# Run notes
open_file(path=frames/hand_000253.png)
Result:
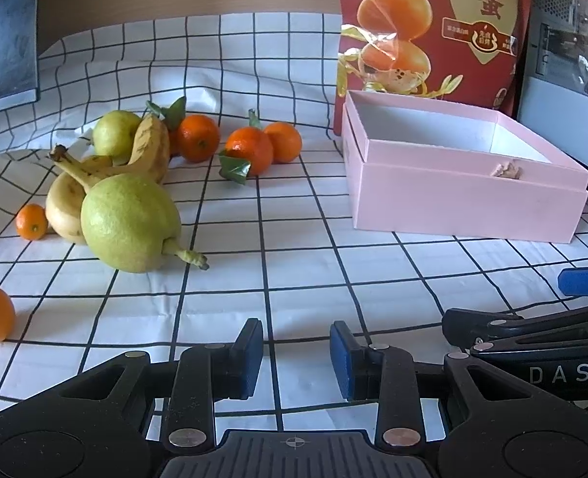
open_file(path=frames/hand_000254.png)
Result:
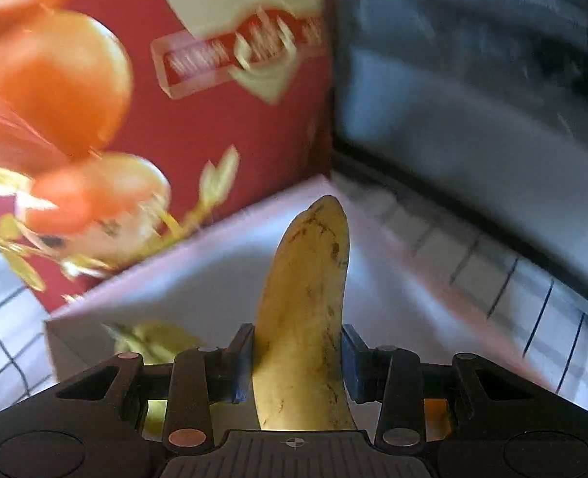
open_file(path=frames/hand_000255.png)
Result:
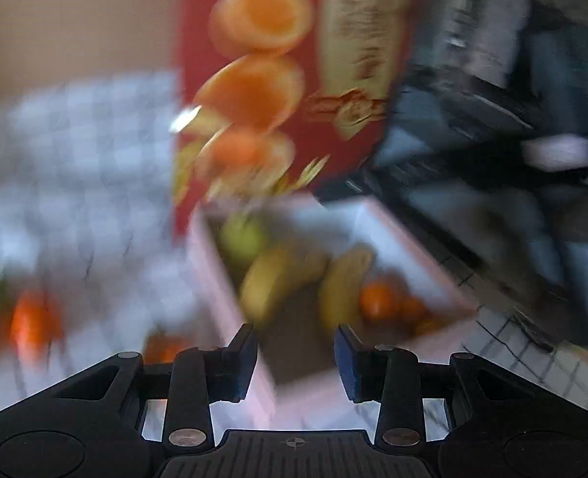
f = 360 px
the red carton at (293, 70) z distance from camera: 11.9 inches
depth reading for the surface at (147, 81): 13.0 inches
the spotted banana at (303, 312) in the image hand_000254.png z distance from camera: 5.2 inches
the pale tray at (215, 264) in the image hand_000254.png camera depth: 8.3 inches
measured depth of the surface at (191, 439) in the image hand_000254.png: 2.3 inches
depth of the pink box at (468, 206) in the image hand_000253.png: 9.6 inches
